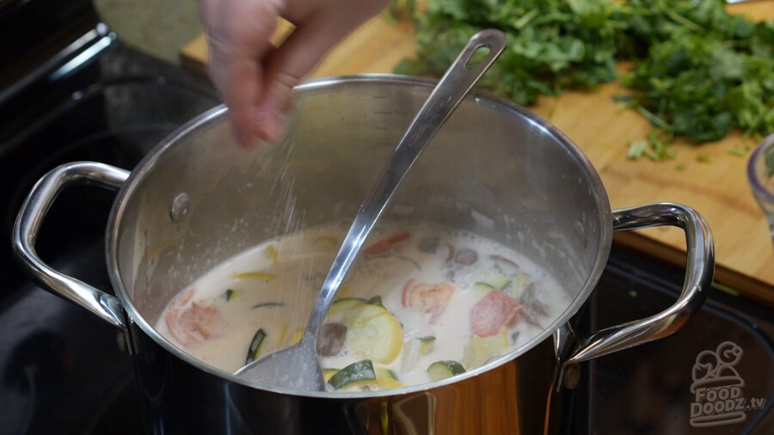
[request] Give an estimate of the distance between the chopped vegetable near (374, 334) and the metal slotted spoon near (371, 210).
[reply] 69 millimeters
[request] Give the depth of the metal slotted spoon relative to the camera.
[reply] 801 millimeters
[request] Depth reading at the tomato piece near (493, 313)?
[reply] 818 millimeters
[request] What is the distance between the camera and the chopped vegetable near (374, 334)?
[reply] 802 millimeters
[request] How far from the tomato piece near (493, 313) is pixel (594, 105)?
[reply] 239 millimeters
